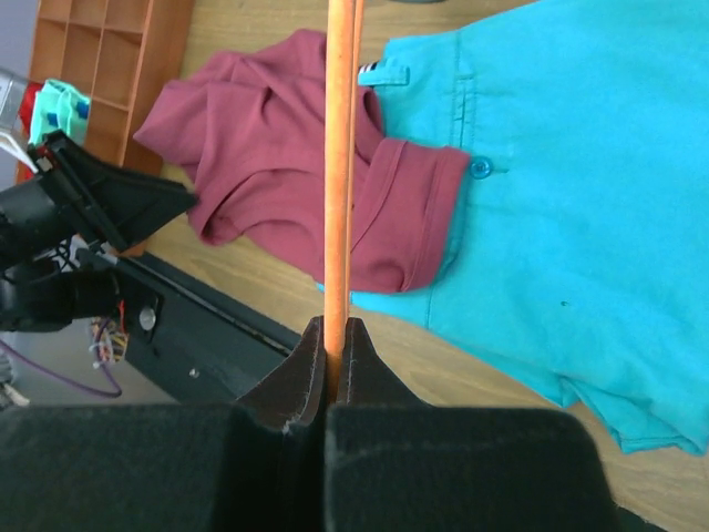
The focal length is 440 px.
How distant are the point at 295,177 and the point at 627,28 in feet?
0.875

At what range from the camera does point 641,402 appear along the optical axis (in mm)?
258

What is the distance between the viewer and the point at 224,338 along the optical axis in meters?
0.492

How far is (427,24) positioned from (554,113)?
0.145 metres

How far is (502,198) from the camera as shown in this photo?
313 mm

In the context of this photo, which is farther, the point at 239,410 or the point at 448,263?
the point at 448,263

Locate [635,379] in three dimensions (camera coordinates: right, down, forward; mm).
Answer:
(167, 67, 258)

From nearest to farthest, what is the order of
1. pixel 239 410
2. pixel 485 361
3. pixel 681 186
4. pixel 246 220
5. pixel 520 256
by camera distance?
pixel 239 410 → pixel 681 186 → pixel 520 256 → pixel 485 361 → pixel 246 220

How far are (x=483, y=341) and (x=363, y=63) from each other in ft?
0.874

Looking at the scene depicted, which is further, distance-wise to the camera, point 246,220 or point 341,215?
point 246,220

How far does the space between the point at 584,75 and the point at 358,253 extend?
0.617 ft

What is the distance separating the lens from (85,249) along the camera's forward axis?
0.621 metres

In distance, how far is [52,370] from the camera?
68.9 cm

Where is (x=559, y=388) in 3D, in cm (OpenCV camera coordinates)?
(14.3, 8.5, 30.5)

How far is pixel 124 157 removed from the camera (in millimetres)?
501

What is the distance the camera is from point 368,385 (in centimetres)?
8.6

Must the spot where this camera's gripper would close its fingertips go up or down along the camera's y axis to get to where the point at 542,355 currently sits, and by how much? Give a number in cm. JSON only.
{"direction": "down", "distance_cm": 3.9}

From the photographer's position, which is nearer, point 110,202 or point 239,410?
point 239,410

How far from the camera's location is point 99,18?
0.544m

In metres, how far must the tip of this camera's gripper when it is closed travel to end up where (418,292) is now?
0.189

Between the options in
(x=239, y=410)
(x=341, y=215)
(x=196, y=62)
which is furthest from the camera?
(x=196, y=62)

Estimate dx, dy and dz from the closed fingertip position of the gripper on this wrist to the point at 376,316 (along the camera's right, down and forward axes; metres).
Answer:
(0.023, 0.024, 0.244)

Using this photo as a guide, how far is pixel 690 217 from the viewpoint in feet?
0.829

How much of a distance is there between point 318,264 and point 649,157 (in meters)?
0.250

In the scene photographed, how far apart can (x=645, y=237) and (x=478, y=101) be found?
5.72 inches

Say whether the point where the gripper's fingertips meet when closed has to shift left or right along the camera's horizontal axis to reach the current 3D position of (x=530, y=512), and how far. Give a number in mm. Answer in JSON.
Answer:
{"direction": "right", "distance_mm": 18}

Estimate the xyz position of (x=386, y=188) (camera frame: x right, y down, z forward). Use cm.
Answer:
(2.1, -5.8, 31.6)
